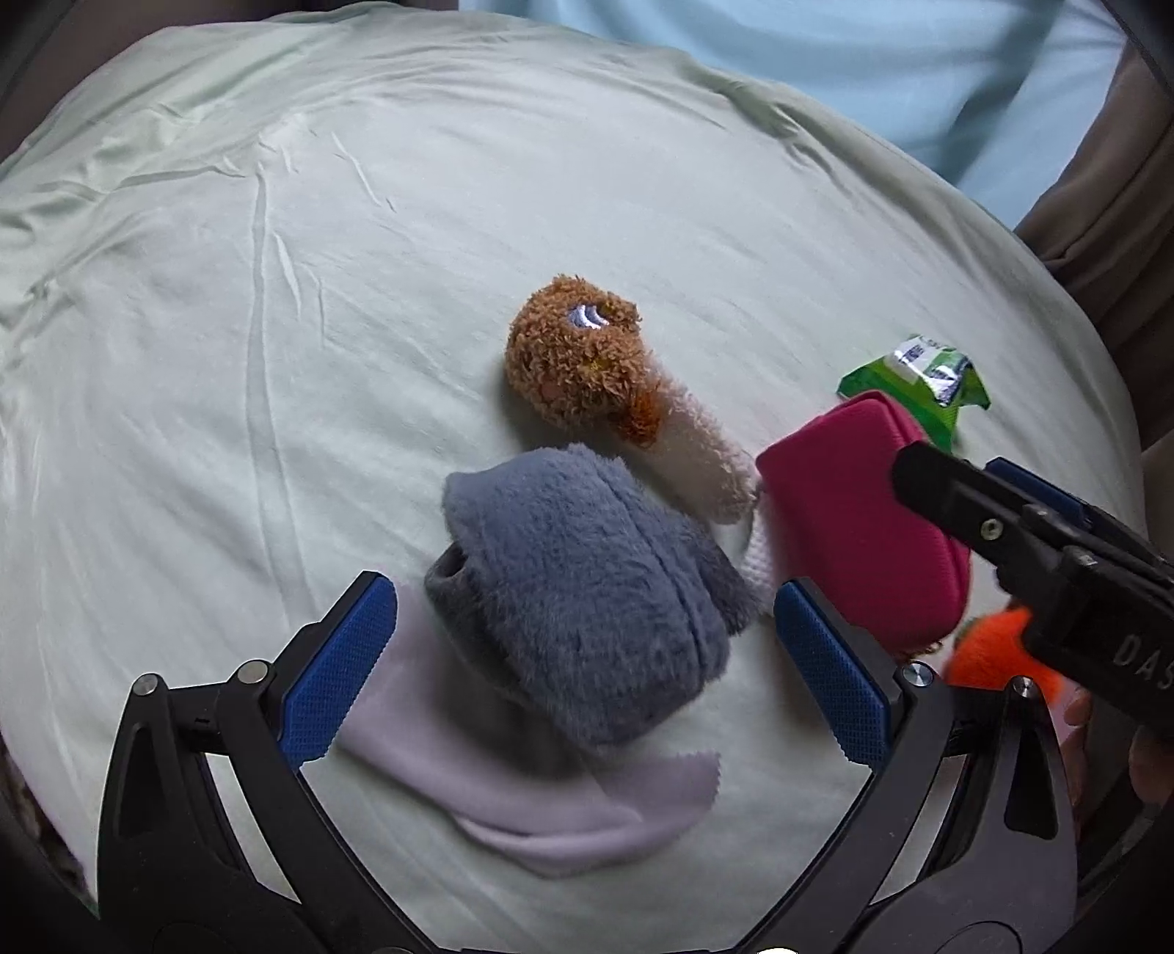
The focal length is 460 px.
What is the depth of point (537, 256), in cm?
22.3
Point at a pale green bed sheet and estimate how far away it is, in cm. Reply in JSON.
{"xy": [219, 330], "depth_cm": 17.7}
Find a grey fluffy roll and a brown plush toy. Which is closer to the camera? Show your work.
Grey fluffy roll: at (579, 587), depth ≈ 9.1 cm
Brown plush toy: at (587, 362), depth ≈ 15.7 cm
Depths: 9.1 < 15.7
Closer to the camera: grey fluffy roll
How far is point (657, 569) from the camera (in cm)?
9.3
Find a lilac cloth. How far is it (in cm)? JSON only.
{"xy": [513, 792], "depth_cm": 12.1}
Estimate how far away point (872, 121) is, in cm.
49.8
